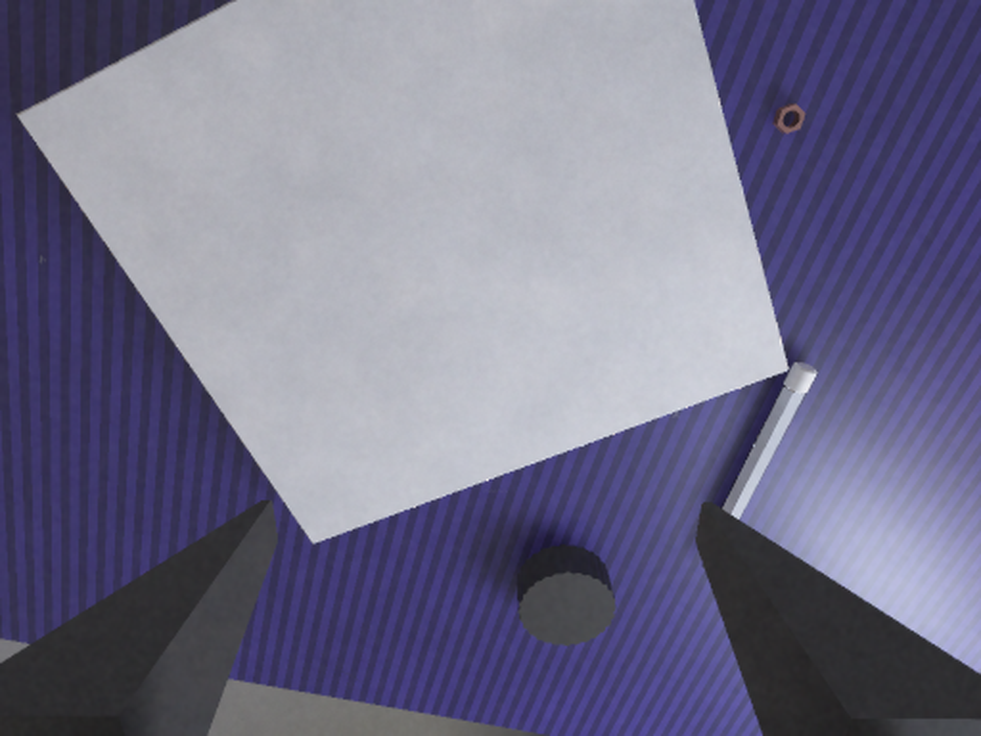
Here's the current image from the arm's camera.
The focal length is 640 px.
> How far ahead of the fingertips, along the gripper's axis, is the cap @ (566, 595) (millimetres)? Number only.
129
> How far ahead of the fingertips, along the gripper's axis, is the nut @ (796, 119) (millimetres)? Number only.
147
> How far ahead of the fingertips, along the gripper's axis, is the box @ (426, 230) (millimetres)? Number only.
125
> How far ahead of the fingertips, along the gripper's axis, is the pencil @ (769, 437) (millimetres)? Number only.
141
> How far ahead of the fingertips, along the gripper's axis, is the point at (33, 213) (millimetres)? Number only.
146
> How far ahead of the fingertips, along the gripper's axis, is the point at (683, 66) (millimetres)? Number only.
125
